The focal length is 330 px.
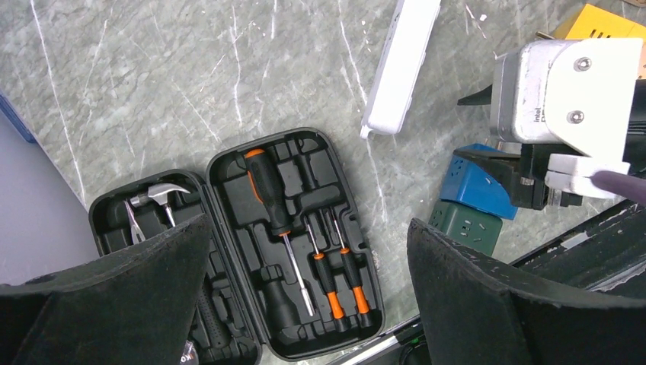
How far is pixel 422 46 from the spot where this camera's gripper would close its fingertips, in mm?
215

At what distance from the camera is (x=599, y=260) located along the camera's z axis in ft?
1.219

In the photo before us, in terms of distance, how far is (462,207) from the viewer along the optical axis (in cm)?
32.1

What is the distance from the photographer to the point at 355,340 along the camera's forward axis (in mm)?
374

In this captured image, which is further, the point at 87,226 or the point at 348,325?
the point at 87,226

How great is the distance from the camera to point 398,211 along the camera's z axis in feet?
1.257

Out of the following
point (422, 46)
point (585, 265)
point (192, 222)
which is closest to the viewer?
point (192, 222)

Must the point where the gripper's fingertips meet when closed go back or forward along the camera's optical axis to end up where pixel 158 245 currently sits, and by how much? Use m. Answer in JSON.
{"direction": "back", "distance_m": 0.047}

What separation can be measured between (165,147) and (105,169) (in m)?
0.084

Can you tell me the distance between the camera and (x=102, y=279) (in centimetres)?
7.6

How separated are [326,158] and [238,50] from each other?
0.529 ft

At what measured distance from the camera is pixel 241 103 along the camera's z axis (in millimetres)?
381

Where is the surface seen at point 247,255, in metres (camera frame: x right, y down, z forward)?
(-0.086, 0.081, 0.376)

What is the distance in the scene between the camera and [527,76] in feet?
0.438

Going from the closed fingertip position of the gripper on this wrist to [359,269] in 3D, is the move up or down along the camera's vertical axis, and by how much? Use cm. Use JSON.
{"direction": "down", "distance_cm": 7.8}

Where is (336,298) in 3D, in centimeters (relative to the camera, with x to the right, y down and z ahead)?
(1.6, 13.0, 37.5)

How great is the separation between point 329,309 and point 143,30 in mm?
390

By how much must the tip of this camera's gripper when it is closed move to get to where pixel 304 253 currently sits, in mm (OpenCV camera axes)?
(-14, 61, 223)

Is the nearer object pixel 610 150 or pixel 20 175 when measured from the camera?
pixel 610 150

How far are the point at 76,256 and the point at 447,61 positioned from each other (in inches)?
19.47

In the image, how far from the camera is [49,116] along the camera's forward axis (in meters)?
0.399

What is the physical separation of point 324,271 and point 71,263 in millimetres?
302

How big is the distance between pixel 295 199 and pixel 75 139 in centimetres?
28.4

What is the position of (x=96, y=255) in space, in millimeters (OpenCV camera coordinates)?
(-294, 92, 423)

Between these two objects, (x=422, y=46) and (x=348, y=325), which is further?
(x=348, y=325)

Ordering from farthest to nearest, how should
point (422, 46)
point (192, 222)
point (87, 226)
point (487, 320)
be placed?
1. point (87, 226)
2. point (422, 46)
3. point (192, 222)
4. point (487, 320)

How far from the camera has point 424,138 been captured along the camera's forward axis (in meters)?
0.371
